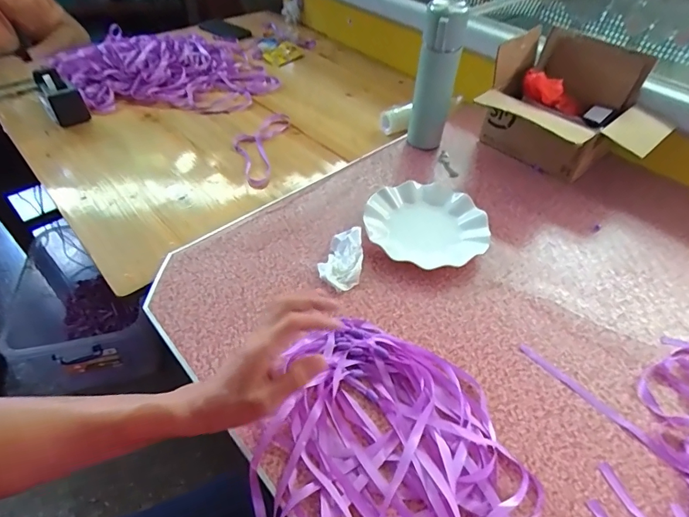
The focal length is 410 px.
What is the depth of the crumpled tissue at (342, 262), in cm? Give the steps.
Endpoints: (342, 231), (342, 291)
Real span ≈ 8.5 cm
Span in the image = 291 - 231 = 60 px
Depth = focal length × real span / span in the image = 410 × 8.5 / 60 = 58.1 cm
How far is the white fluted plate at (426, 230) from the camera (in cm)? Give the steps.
Endpoints: (365, 206), (489, 243)
Real span ≈ 20.0 cm
Span in the image = √((489 - 365)² + (243 - 206)²) = 129 px
Depth = focal length × real span / span in the image = 410 × 20.0 / 129 = 63.6 cm
